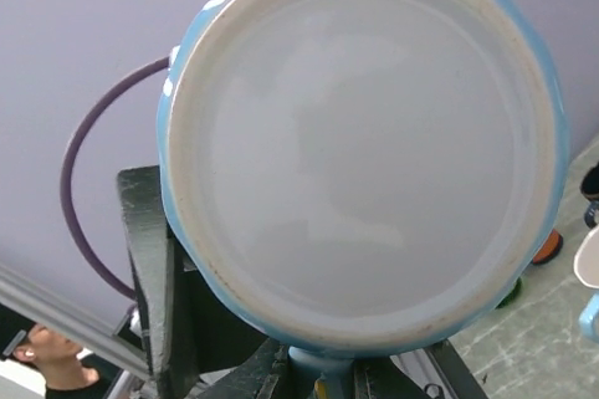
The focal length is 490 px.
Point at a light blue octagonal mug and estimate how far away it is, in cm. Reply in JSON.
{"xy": [363, 139], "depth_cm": 8.6}
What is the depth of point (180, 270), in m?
0.201
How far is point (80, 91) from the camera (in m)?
0.696
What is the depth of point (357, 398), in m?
0.085
